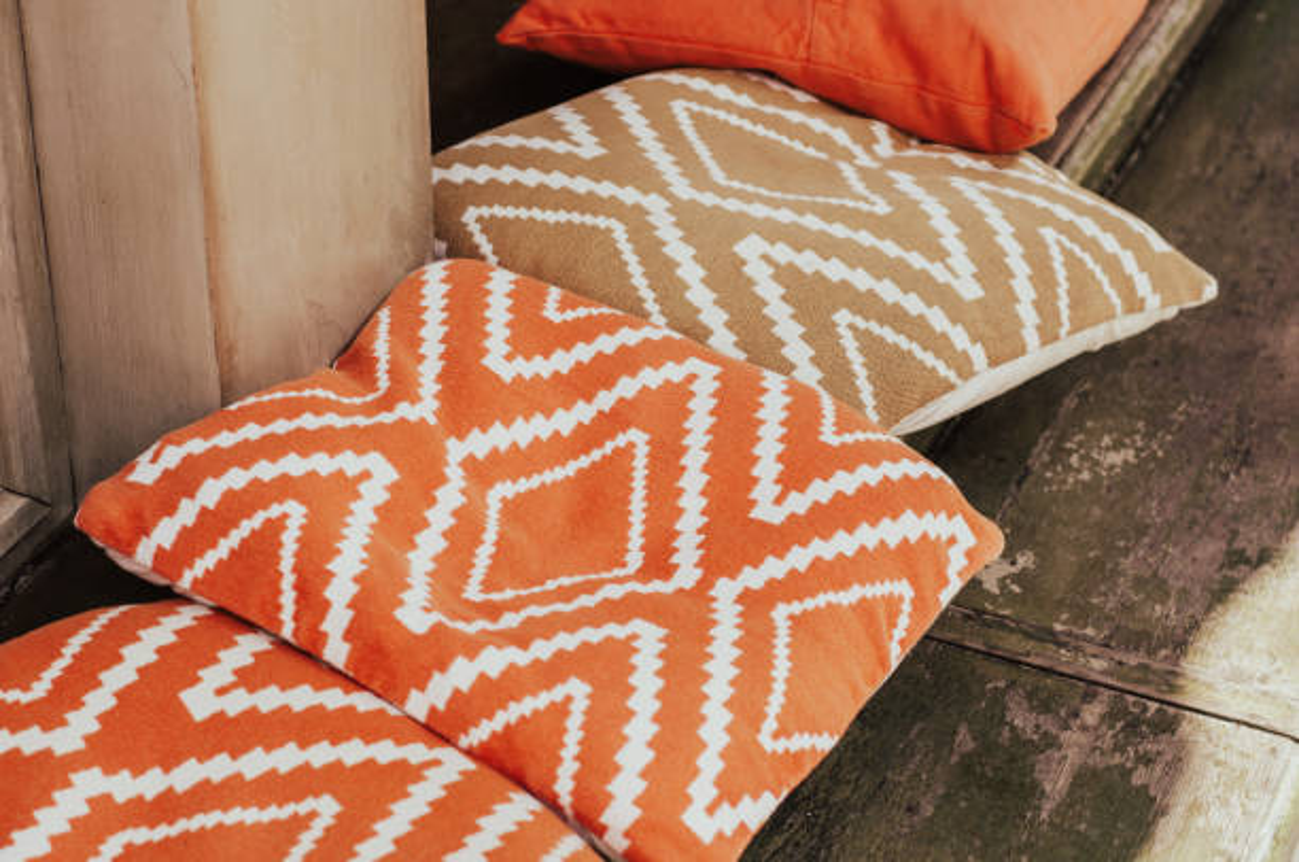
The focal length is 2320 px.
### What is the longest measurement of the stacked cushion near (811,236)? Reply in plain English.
0.55 metres, roughly.

